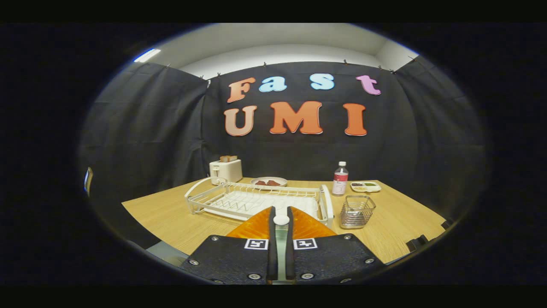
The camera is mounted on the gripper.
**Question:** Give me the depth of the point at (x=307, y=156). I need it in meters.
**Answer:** Depth: 0.881 meters.

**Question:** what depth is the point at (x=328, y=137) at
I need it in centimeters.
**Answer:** 83.4 centimeters.

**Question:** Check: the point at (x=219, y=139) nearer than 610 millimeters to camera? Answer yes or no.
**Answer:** No

